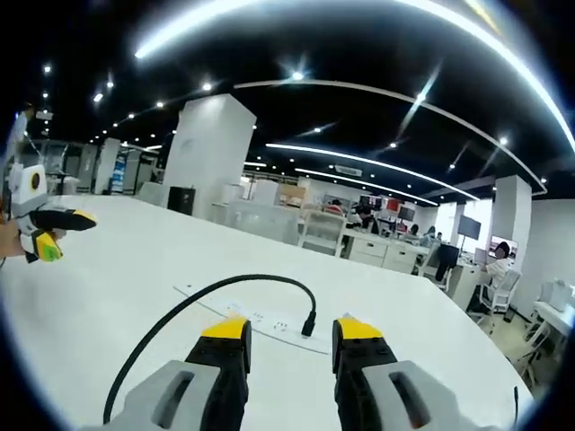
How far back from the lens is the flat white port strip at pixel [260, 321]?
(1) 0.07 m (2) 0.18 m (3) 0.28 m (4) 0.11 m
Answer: 3
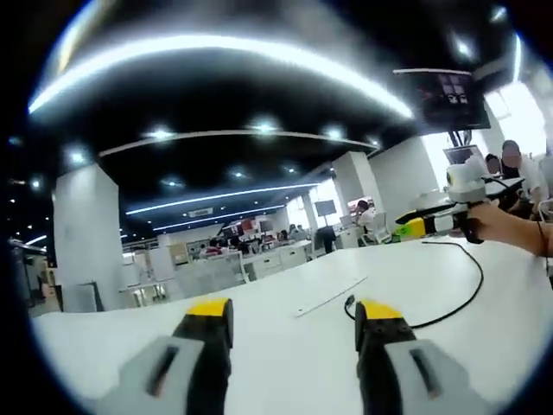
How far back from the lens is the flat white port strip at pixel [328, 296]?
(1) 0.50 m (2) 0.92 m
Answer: 1
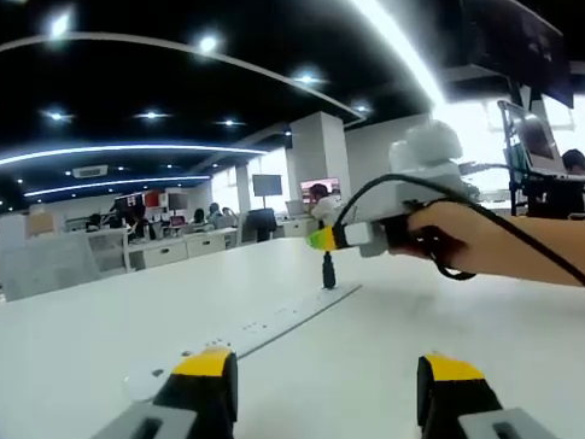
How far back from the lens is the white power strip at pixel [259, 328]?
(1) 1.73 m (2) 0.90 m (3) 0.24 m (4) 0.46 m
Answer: 3
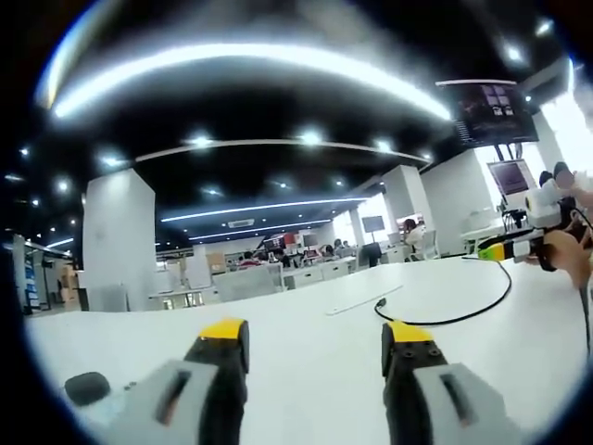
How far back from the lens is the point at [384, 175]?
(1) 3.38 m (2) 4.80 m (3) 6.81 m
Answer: 2
